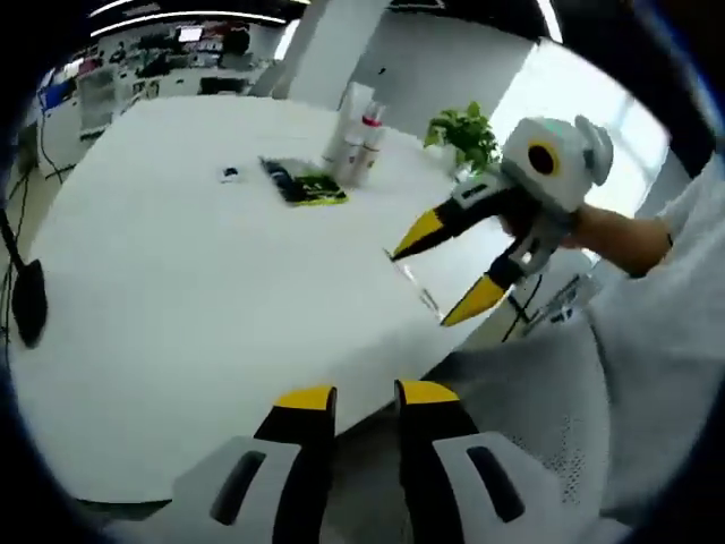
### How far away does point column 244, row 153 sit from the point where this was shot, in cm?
~37 cm.

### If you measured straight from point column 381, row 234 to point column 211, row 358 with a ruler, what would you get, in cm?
~29 cm.

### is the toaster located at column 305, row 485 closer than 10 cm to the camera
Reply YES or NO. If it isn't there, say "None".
None

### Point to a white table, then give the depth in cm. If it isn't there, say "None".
column 170, row 283, 16 cm

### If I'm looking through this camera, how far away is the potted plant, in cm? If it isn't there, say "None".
~87 cm.

